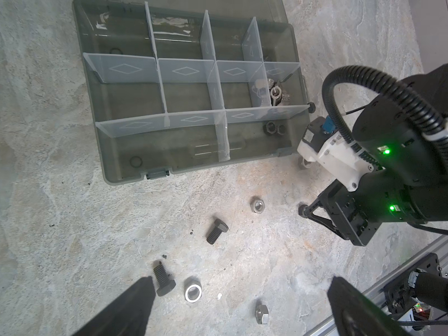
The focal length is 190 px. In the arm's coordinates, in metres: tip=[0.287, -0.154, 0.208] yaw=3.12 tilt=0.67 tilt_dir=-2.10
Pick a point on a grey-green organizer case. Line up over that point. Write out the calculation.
Grey-green organizer case: pixel (128, 98)
Where the gripper would land: (190, 230)
Error right in the image ≈ -0.090 m
Error up in the image ≈ 0.173 m
Image right, in the arm's axes = (cos(yaw), sin(yaw)) = (cos(3.12), sin(3.12)) = (-1.000, 0.022)
Image up, in the arm's axes = (-sin(yaw), cos(yaw)) = (-0.022, -1.000)
Move = error right × image right + error up × image up = -0.090 × (-1.000, 0.022) + 0.173 × (-0.022, -1.000) = (0.086, -0.175) m
Goal = tip + move = (0.287, -0.154) + (0.086, -0.175) = (0.373, -0.329) m
Distance to move = √(0.086² + (-0.175)²) = 0.195 m
Lined up already (within 0.02 m)? 0.195 ≥ 0.02, so no
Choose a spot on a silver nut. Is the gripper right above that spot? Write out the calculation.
Silver nut: pixel (263, 314)
Where the gripper would land: (190, 230)
Error right in the image ≈ 0.109 m
Error up in the image ≈ -0.124 m
Image right, in the arm's axes = (cos(yaw), sin(yaw)) = (cos(3.12), sin(3.12)) = (-1.000, 0.022)
Image up, in the arm's axes = (-sin(yaw), cos(yaw)) = (-0.022, -1.000)
Move = error right × image right + error up × image up = 0.109 × (-1.000, 0.022) + (-0.124) × (-0.022, -1.000) = (-0.106, 0.126) m
Goal = tip + move = (0.287, -0.154) + (-0.106, 0.126) = (0.181, -0.028) m
Distance to move = √((-0.106)² + 0.126²) = 0.165 m
Lined up (within 0.02 m)? 0.165 ≥ 0.02, so no
